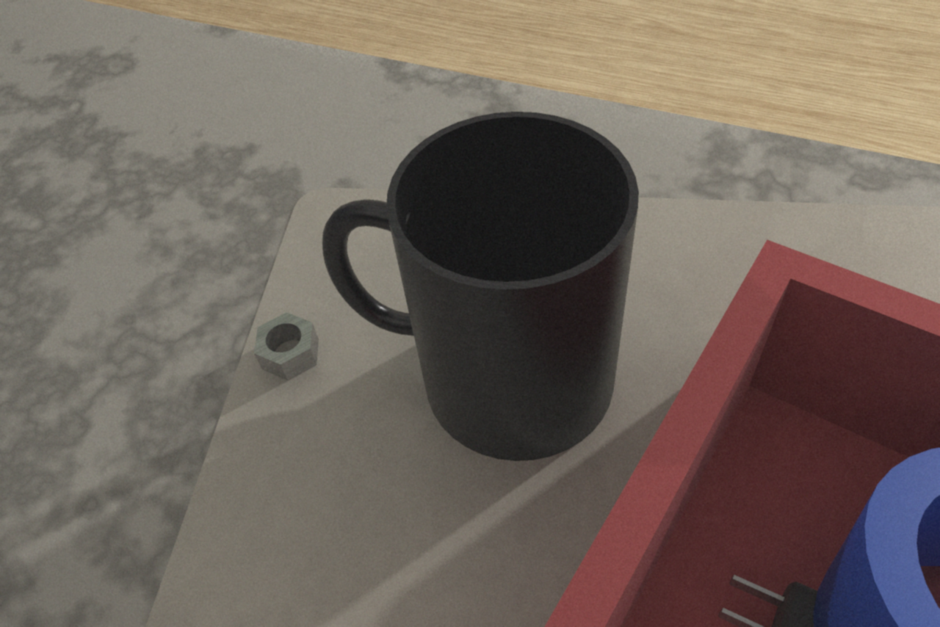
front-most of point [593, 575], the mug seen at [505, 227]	point [593, 575]
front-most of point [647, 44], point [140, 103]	point [140, 103]
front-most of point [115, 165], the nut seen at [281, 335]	the nut seen at [281, 335]
